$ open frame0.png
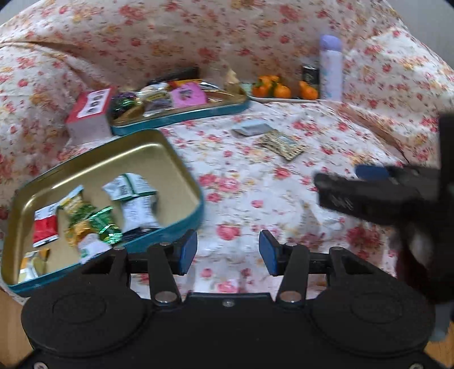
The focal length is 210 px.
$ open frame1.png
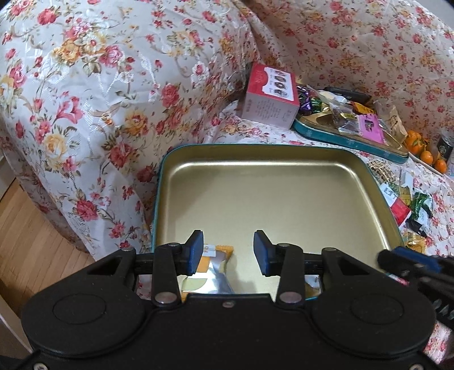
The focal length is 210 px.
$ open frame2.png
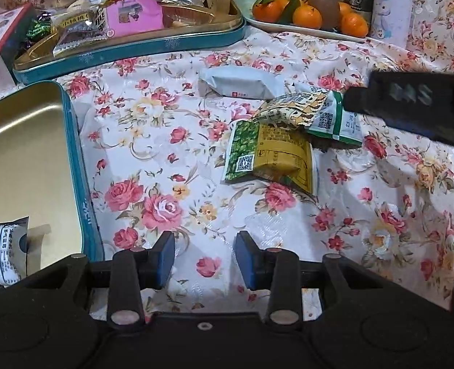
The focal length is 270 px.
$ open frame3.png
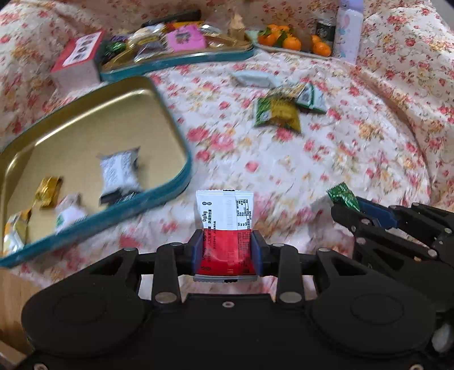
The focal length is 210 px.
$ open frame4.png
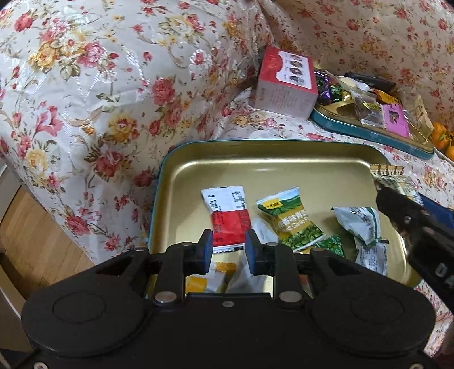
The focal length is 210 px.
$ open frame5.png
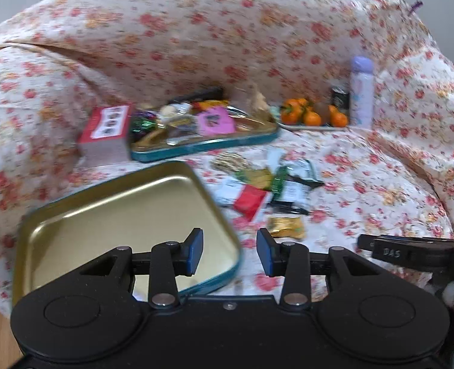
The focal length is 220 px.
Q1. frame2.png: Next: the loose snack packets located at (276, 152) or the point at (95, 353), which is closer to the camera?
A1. point at (95, 353)

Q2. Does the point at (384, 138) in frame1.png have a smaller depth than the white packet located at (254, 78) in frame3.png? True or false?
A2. false

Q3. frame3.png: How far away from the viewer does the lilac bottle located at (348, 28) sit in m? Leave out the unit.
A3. 0.324

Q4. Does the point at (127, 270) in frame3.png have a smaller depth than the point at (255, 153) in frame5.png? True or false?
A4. true

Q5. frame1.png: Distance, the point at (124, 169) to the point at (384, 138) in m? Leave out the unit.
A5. 0.499

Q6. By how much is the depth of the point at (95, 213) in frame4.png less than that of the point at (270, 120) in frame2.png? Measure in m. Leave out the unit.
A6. 0.046

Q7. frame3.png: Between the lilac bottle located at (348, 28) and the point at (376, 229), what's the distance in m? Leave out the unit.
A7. 0.467

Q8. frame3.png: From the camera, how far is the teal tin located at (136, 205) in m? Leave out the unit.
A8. 0.182

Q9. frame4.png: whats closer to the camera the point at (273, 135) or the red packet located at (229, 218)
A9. red packet located at (229, 218)

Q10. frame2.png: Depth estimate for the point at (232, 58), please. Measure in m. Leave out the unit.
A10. 0.261

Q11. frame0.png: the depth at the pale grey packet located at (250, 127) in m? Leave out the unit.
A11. 0.367

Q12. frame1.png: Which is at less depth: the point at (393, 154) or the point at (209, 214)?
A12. point at (209, 214)

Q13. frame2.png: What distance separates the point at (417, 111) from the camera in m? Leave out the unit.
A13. 0.076

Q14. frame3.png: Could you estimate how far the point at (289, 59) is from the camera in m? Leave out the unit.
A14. 0.357

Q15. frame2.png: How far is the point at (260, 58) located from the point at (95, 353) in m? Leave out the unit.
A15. 0.285

